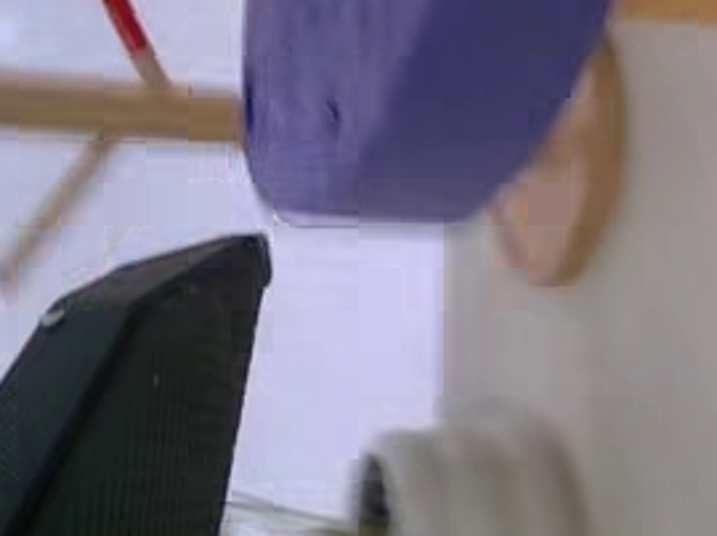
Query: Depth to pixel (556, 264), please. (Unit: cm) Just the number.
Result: 43.9
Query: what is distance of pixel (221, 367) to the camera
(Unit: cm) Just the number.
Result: 9.4
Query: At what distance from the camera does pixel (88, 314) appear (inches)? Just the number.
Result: 3.1
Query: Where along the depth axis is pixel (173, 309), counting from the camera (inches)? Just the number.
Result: 3.3
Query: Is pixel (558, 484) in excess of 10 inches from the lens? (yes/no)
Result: Yes
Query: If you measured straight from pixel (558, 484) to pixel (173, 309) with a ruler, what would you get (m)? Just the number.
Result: 0.354
